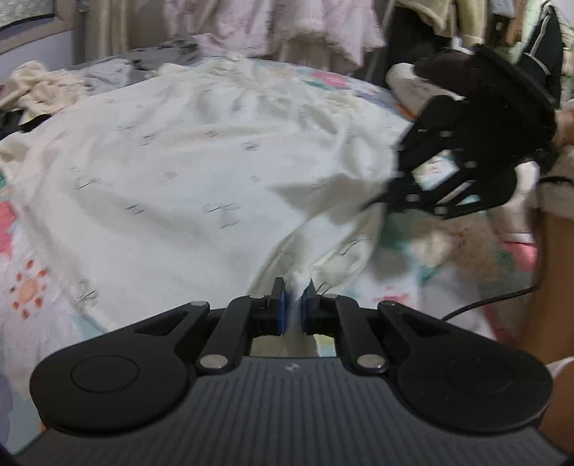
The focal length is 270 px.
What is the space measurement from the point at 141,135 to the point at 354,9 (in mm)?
1020

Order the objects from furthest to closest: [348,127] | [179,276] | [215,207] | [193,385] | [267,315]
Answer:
1. [348,127]
2. [215,207]
3. [179,276]
4. [267,315]
5. [193,385]

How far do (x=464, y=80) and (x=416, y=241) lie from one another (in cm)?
51.6

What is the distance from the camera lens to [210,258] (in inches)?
7.63

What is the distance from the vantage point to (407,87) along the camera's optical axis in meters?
0.702

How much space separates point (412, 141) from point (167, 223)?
0.753ft

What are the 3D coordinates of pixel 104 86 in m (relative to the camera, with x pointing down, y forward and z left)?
(-0.266, 0.380, 0.364)

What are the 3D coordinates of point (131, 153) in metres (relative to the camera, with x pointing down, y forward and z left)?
(-0.077, 0.257, 0.179)

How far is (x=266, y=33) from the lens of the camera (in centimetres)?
77.8

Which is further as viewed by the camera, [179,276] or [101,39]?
[101,39]

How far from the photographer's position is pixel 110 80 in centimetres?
39.1

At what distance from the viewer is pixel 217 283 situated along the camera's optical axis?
0.593 feet

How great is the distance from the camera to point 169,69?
479 mm

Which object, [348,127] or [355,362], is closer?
[355,362]

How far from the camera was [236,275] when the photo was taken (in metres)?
0.189

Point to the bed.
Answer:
(42, 319)

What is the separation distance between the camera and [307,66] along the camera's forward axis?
1.003m

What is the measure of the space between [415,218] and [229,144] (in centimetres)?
23.4
